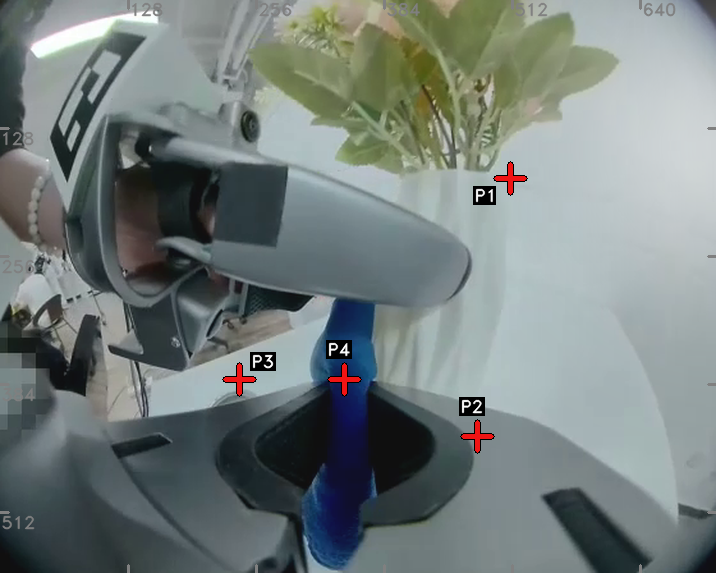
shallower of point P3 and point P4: point P4
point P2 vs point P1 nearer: point P2
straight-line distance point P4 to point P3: 24.1 cm
